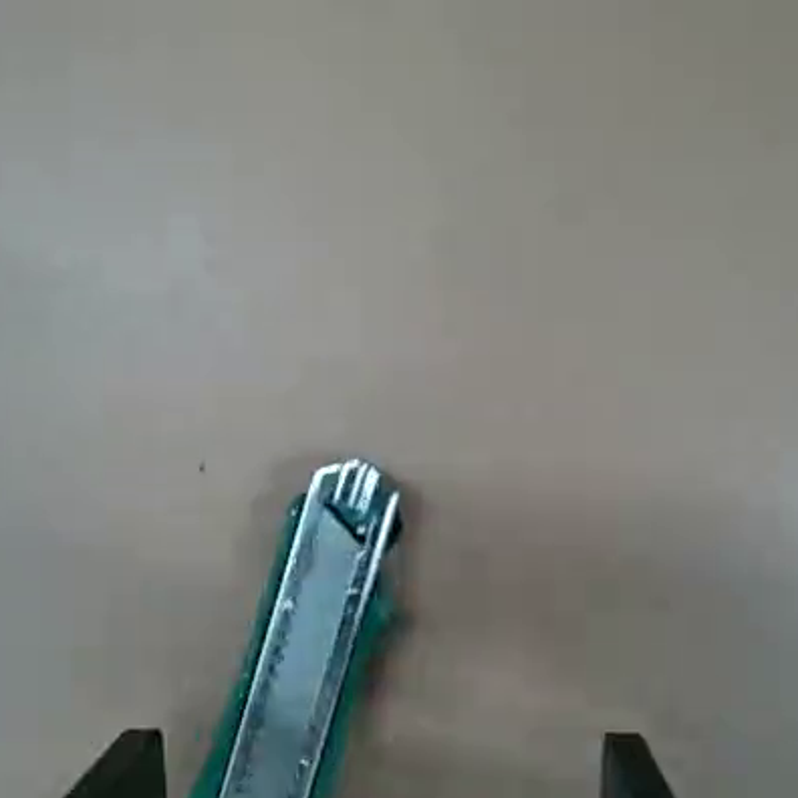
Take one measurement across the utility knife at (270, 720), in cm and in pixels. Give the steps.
Real size ≈ 2.9 cm
Edges: (227, 706), (344, 745)
Size in pixels = √((344 − 227)² + (745 − 706)²) = 123 px
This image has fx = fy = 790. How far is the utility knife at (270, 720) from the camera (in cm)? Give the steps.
Distance = focal length × real size ÷ size in pixels = 790 × 2.9 ÷ 123 = 18.6 cm
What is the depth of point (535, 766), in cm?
19.9
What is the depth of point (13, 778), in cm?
19.9
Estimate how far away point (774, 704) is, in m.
0.198
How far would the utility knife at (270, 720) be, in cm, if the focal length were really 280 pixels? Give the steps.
Distance = focal length × real size ÷ size in pixels = 280 × 2.9 ÷ 123 = 6.6 cm
